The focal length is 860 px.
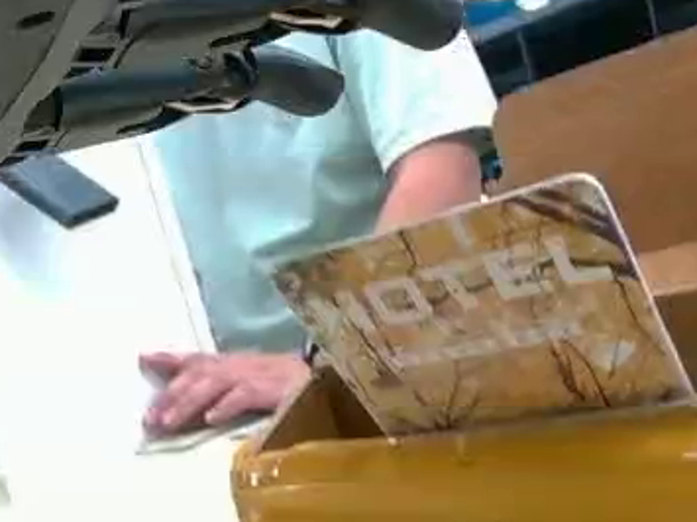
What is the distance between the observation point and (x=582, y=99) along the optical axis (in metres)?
0.268

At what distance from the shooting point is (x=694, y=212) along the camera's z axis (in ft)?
0.834

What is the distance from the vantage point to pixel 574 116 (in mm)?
270

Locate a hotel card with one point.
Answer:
[485,307]

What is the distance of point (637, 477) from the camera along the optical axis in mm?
117

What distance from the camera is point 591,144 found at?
26.8 centimetres

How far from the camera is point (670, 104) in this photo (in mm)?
255
